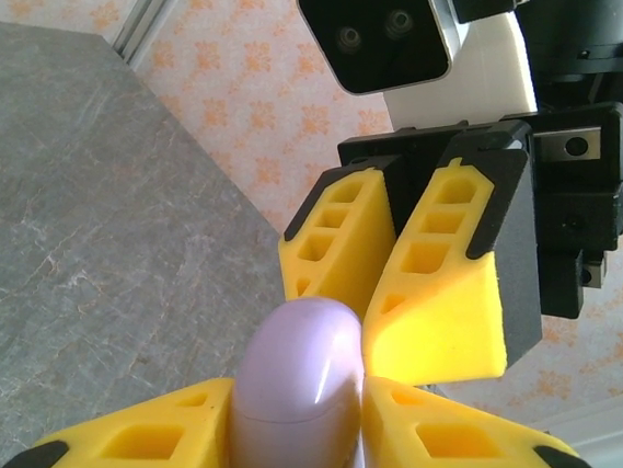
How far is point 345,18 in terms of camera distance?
0.139 metres

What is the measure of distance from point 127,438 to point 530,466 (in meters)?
0.058

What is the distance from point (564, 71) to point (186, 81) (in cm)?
69.6

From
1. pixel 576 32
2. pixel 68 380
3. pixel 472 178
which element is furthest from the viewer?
pixel 68 380

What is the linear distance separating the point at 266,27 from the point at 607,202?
2.166 ft

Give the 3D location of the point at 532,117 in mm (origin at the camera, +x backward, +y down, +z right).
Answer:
(-142, -37, 71)

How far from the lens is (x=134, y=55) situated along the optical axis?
30.08 inches

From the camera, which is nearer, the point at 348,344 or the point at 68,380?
the point at 348,344

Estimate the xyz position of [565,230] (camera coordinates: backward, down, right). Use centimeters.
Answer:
(-14.1, -0.1, 8.1)

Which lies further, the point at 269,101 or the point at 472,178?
the point at 269,101

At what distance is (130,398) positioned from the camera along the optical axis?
368 millimetres

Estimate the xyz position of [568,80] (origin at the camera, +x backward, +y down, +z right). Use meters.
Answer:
(-0.188, -0.066, 0.110)

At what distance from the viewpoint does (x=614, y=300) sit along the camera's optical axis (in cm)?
63.4

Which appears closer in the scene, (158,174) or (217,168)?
(158,174)

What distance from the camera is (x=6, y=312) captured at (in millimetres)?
336

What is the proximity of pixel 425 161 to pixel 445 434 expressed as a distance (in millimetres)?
106

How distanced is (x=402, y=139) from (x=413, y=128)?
13 millimetres

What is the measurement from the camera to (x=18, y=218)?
39.5 cm

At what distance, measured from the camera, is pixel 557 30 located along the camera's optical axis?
0.175 m

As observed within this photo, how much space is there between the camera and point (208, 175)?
2.226 ft

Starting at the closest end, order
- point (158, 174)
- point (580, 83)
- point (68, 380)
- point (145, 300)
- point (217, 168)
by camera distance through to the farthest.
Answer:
point (580, 83), point (68, 380), point (145, 300), point (158, 174), point (217, 168)

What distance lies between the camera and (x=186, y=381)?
41.7 centimetres

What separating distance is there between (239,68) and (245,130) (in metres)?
0.103
